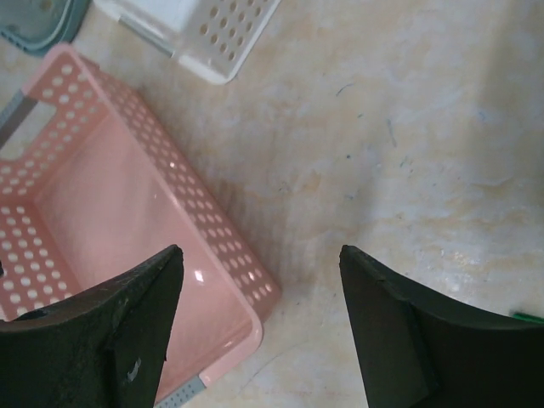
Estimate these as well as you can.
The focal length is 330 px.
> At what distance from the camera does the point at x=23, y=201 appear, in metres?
0.382 m or so.
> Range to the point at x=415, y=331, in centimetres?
7.7 cm from the camera.
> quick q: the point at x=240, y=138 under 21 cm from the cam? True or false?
false
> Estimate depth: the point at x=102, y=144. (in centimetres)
Around 36.4 cm.
